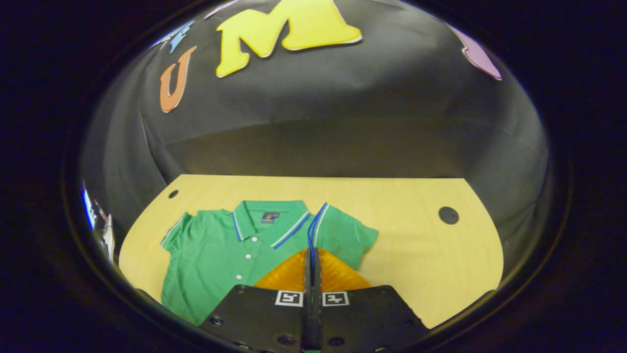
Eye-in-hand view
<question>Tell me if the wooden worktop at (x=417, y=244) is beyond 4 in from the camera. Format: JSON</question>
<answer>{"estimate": true}</answer>
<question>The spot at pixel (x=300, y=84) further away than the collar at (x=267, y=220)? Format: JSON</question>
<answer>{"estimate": false}</answer>
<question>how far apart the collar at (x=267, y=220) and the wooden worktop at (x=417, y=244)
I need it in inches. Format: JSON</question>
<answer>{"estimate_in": 11.1}</answer>
